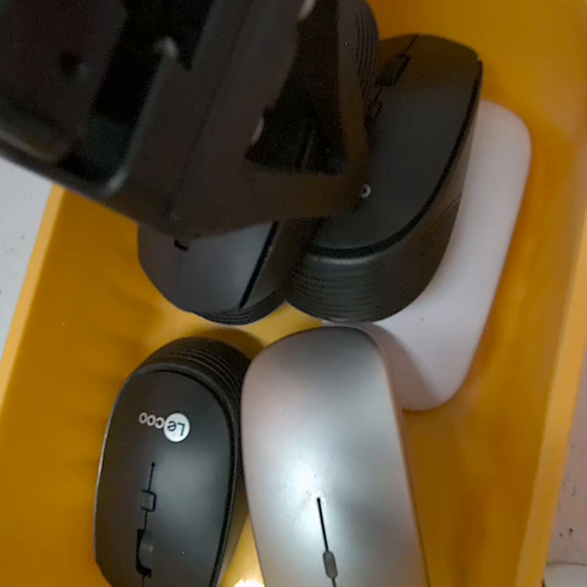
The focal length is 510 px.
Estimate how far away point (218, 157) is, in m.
0.081
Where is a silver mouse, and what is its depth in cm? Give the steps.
Pixel: (328, 485)
Edge pixels: (251, 519), (411, 493)
Apparent size = sqrt((411 - 251)^2 + (519 - 493)^2) = 162 px
True size ≈ 5.5 cm
Depth = focal length * true size / apparent size = 510 * 5.5 / 162 = 17.3 cm
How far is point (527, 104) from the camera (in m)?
0.178
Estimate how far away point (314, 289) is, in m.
0.158
